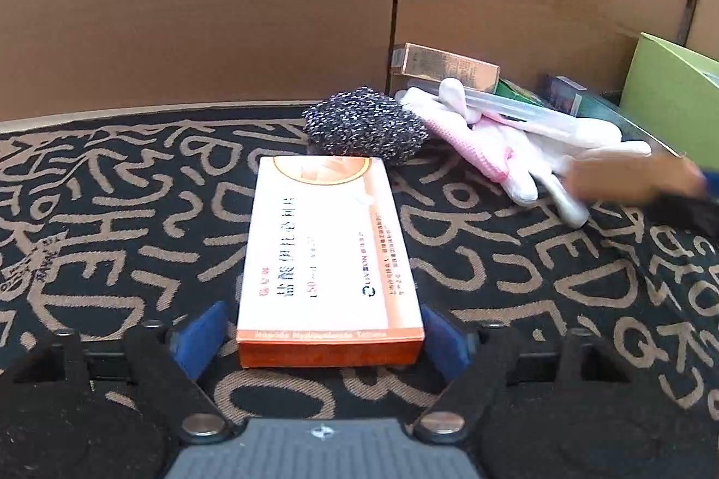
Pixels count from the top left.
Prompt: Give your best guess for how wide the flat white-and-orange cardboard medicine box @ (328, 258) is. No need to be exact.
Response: Roughly 6 cm

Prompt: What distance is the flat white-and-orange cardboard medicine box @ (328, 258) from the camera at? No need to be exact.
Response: Roughly 15 cm

